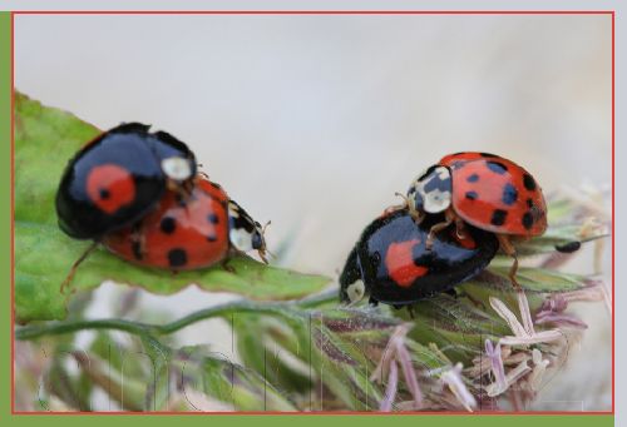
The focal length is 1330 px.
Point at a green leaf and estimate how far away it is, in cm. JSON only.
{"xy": [60, 251], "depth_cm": 5.8}
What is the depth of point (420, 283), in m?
0.06
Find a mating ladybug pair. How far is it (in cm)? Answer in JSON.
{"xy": [152, 203], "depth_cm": 5.5}
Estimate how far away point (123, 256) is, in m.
0.06
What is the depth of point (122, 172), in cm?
5.4
